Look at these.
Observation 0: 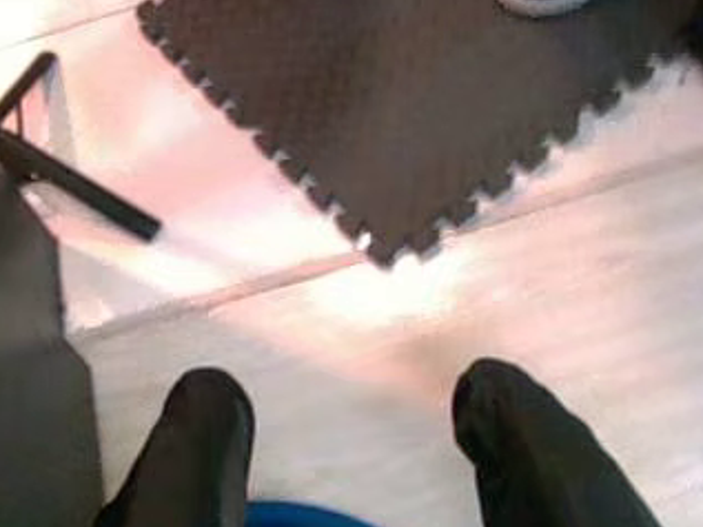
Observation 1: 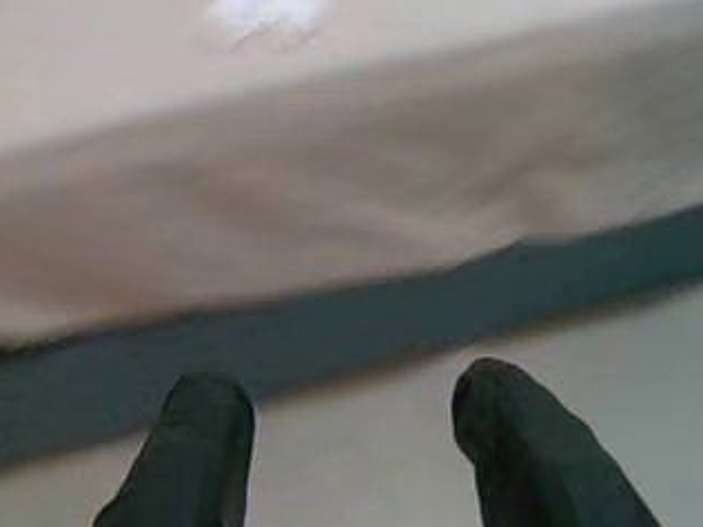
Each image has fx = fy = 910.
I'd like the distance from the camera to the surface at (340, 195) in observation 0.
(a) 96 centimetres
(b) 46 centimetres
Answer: (a)
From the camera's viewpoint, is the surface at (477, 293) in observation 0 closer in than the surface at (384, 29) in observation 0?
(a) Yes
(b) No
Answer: (a)
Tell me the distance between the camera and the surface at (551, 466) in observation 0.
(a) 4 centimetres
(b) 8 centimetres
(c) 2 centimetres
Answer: (b)
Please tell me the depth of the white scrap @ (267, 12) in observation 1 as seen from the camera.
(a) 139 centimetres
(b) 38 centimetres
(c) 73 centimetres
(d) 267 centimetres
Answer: (c)
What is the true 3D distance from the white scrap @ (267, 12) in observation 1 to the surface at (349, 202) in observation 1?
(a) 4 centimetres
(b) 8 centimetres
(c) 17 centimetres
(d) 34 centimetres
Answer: (c)
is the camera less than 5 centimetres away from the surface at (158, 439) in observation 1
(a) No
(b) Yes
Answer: (a)
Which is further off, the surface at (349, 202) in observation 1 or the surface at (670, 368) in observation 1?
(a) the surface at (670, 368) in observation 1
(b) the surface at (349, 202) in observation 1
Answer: (a)
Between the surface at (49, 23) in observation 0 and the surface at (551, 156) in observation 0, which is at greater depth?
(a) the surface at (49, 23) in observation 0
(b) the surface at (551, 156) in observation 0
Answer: (a)
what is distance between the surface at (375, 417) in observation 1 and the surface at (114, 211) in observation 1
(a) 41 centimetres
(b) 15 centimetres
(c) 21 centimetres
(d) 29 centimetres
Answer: (a)
